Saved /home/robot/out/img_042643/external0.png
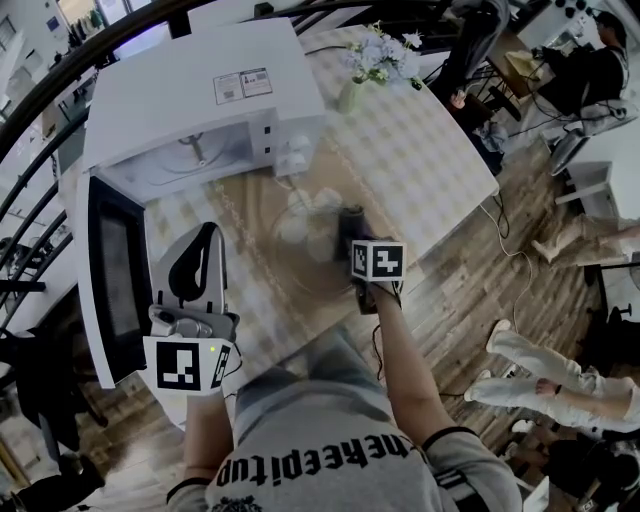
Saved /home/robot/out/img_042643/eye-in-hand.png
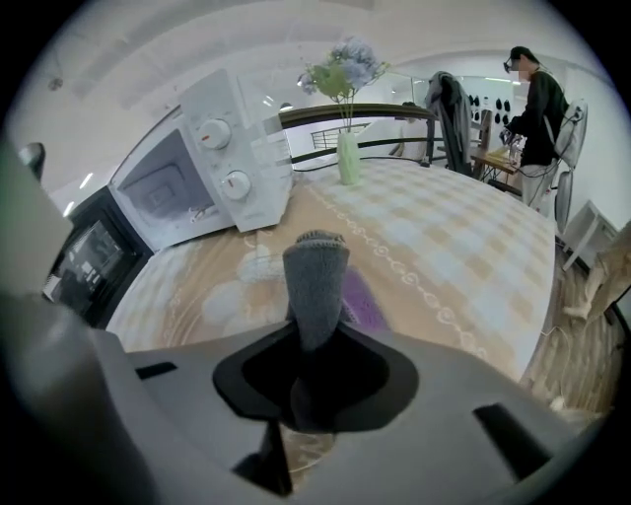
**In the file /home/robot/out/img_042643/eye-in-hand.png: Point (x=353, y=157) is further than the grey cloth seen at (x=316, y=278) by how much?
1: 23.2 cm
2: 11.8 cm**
1

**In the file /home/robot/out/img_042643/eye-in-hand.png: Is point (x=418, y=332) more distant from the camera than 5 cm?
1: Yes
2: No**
1

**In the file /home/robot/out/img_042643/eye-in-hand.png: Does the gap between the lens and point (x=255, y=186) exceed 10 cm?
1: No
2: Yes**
2

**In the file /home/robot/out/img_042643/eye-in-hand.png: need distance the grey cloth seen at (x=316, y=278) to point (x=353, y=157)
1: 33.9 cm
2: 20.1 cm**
1

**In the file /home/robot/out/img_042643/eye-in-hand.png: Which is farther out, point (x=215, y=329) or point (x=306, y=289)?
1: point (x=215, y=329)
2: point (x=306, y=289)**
1

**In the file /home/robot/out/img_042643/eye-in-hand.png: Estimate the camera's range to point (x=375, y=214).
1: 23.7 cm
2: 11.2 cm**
1

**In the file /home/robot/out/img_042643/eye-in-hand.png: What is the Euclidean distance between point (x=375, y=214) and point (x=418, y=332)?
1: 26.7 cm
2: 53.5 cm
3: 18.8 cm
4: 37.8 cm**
3

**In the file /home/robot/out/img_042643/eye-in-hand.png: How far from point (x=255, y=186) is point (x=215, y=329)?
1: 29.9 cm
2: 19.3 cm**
2

